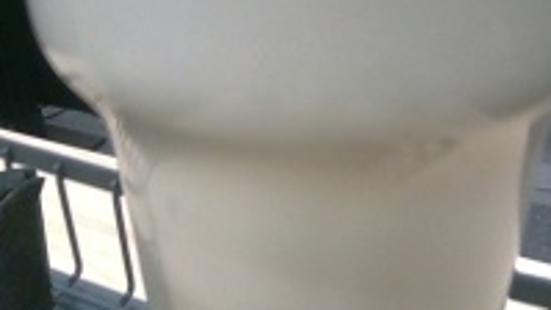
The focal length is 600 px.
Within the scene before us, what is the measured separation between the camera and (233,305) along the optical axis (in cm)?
9.9

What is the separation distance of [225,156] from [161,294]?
44mm

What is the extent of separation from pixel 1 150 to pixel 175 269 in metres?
0.172

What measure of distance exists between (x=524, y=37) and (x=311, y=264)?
4.3cm

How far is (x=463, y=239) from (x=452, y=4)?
42 mm

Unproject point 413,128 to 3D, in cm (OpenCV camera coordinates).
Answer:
(1.7, -0.3, 7.3)

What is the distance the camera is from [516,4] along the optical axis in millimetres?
66

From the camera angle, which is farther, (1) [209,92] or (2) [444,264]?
(2) [444,264]

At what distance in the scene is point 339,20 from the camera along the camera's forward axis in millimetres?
64

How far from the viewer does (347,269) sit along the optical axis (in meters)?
0.090

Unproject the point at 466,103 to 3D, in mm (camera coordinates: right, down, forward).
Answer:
(23, -6, 72)

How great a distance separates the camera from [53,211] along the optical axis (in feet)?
1.246

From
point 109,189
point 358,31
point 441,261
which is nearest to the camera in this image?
point 358,31

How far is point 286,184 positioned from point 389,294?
2.8cm

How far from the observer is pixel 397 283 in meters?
0.093

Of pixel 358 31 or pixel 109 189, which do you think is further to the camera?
pixel 109 189

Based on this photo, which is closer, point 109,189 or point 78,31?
point 78,31

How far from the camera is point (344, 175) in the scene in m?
0.079

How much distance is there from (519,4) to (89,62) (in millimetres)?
54

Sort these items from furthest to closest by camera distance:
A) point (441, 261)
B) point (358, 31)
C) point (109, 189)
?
point (109, 189)
point (441, 261)
point (358, 31)

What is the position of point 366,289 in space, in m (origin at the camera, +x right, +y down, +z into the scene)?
(0.014, 0.021, 0.093)

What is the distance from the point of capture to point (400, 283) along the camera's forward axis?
93mm

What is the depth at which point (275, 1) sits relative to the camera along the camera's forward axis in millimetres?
64
